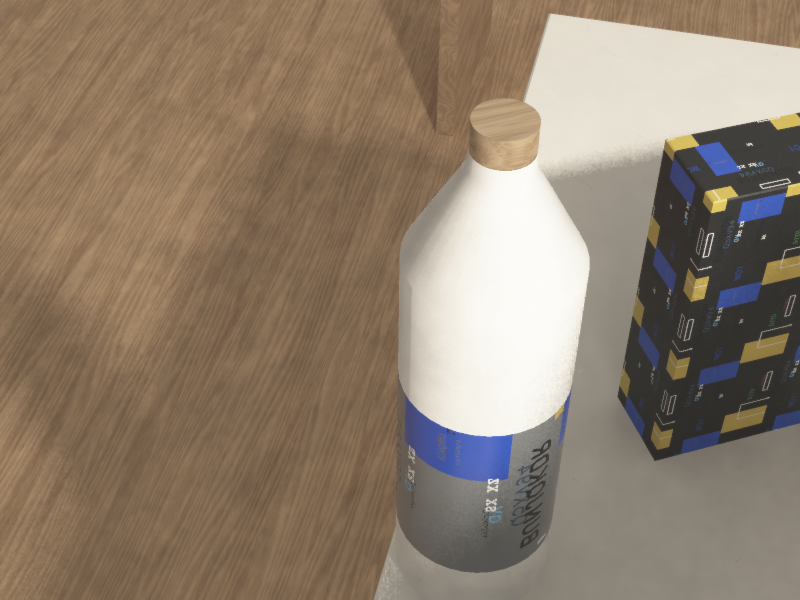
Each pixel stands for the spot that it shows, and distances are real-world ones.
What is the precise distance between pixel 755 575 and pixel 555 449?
0.18 metres

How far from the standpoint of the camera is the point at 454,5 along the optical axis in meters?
2.37

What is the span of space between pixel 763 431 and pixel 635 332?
0.363 ft

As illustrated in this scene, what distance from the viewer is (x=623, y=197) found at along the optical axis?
1.02 m

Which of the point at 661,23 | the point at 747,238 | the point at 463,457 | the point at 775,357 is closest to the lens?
the point at 463,457

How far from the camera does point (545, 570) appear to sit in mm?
780

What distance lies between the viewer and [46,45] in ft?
9.11

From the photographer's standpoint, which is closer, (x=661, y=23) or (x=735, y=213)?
(x=735, y=213)

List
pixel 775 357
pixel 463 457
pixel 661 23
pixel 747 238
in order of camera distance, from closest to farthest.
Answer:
pixel 463 457 → pixel 747 238 → pixel 775 357 → pixel 661 23

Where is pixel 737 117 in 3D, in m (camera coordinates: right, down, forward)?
(0.272, -0.147, 1.089)

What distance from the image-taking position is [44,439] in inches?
80.26

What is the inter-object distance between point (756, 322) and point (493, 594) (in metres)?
0.21

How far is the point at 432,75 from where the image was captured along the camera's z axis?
2.72 meters

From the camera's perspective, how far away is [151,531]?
1.92m

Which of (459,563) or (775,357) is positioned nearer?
(459,563)

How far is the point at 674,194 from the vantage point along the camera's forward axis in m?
0.73

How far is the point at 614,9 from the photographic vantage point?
2.90 m

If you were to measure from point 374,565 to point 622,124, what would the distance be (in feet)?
3.20

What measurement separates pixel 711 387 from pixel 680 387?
0.02 meters

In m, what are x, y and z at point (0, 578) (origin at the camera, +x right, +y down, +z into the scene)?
(-0.550, 0.384, 1.863)

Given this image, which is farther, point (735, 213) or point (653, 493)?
point (653, 493)

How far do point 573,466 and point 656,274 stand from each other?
0.450ft

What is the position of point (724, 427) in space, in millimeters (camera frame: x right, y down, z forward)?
(200, 79, 835)
